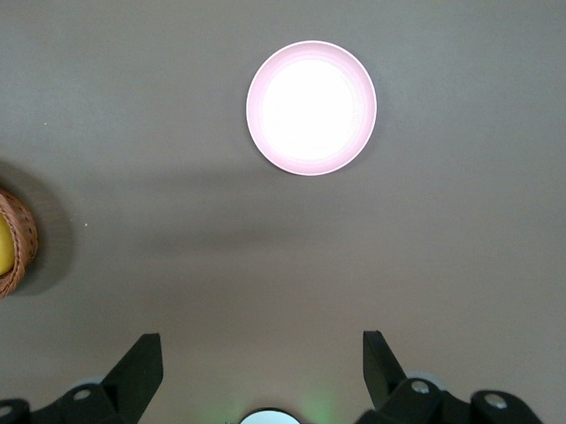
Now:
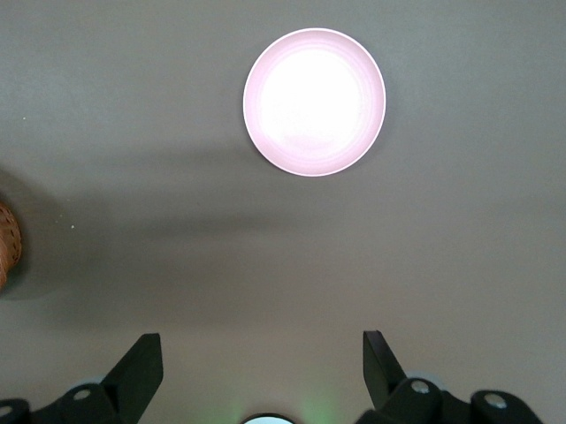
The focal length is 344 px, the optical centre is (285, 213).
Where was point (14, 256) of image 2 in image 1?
[31, 253]
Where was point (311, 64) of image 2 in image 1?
[308, 73]
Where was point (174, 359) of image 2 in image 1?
[179, 355]
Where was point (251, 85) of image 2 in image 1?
[253, 93]
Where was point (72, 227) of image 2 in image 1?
[86, 225]
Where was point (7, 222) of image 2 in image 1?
[26, 219]
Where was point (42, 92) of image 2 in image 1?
[62, 100]
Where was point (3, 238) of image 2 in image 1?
[23, 234]
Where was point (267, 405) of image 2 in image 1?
[269, 401]
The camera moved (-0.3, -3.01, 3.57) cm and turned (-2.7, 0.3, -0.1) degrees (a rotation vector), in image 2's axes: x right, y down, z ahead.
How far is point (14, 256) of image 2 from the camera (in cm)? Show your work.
Same point in image 1: (31, 253)
Lens distortion: small
Without the rotation = (31, 253) rotated by (2.7, -0.3, 0.1) degrees = (29, 236)
Parallax in y = 236 − 256 = -20 px
Pixels from centre = 236 − 213 = 23 px
Depth = (focal length × move down − pixels from centre × move ahead) / parallax = (344 × (-3.01) − 23 × 3.57) / (-20) = (-1035.44 − 82.11) / (-20) = -1117.55 / (-20) = 55.9 cm
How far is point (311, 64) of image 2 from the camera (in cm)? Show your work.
Same point in image 1: (308, 73)
Lens distortion: small
Without the rotation = (308, 73) rotated by (2.7, -0.3, 0.1) degrees = (307, 54)
Parallax in y = 54 − 64 = -10 px
Pixels from centre = 54 − 213 = -159 px
Depth = (focal length × move down − pixels from centre × move ahead) / parallax = (344 × (-3.01) − (-159) × 3.57) / (-10) = (-1035.44 − (-567.63)) / (-10) = -467.81 / (-10) = 46.8 cm
